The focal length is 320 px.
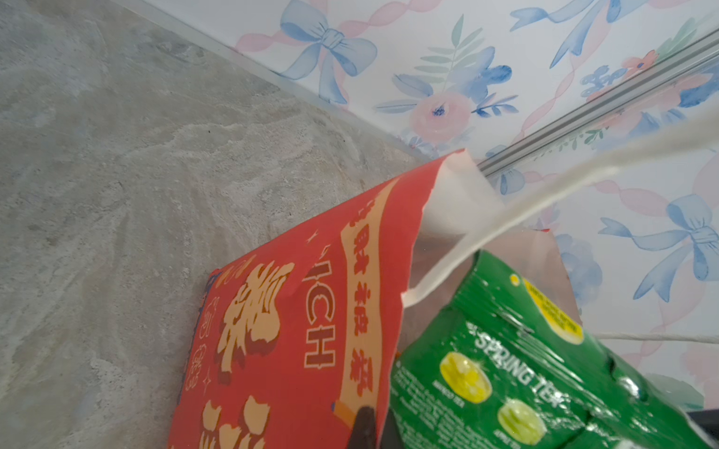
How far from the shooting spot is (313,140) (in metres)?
0.478

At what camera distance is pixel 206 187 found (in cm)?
34.8

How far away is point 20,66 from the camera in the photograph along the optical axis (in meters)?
0.281

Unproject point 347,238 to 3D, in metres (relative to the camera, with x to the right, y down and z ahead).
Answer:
(-0.004, 0.005, 0.117)

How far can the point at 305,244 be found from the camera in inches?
5.76

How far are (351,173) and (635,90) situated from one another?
0.577 metres

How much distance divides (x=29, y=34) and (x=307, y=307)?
1.172 ft

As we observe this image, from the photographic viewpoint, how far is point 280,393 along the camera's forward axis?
0.115 m

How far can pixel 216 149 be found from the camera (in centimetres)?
37.0

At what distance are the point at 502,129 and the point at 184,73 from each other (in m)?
0.607

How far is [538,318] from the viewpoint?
11.5cm

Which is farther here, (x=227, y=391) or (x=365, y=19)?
(x=365, y=19)

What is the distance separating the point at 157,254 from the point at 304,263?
22.3 cm

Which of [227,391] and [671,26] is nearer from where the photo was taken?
[227,391]

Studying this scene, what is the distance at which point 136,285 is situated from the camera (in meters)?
0.277

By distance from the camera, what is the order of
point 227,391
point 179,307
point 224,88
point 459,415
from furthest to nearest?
point 224,88, point 179,307, point 227,391, point 459,415

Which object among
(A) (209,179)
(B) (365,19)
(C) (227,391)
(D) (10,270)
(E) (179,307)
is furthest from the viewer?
(B) (365,19)

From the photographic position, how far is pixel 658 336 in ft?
1.676

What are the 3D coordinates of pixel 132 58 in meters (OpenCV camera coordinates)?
(-0.228, -0.156, 0.344)

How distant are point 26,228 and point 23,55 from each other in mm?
141

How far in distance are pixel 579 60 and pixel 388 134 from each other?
0.359 metres

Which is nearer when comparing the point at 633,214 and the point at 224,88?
the point at 224,88

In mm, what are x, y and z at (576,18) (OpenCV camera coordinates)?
(335, -295, 480)
